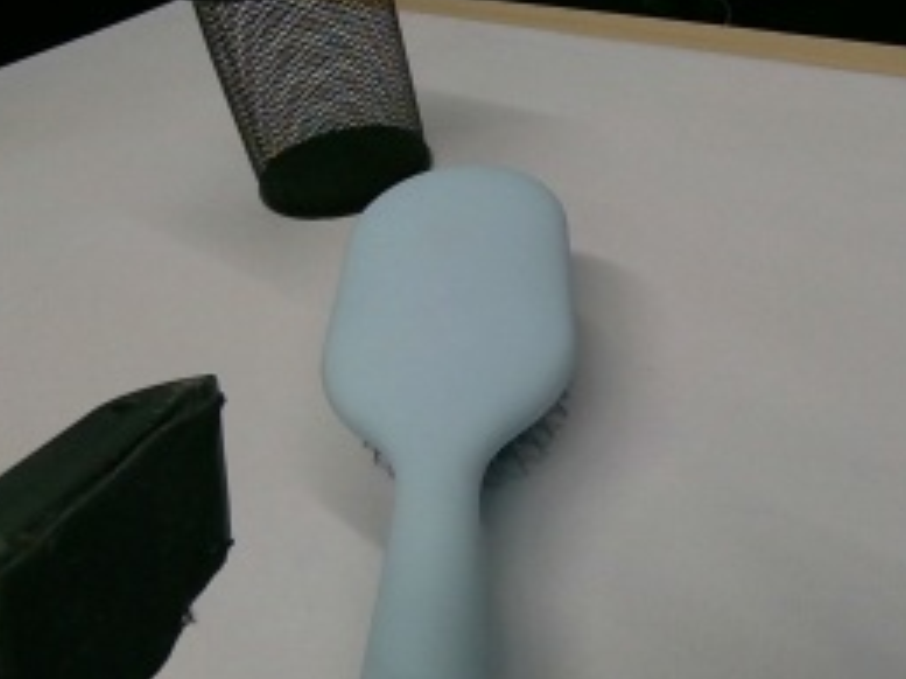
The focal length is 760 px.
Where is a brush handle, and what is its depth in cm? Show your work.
Pixel: (432, 544)
Edge pixels: (376, 614), (487, 614)
Span in the image = 487 - 376 = 111 px
Actual span ≈ 2.4 cm
Distance = focal length × actual span / span in the image = 760 × 2.4 / 111 = 16.4 cm
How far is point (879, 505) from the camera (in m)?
0.19
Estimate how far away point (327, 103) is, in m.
0.31
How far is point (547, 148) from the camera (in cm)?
36.0
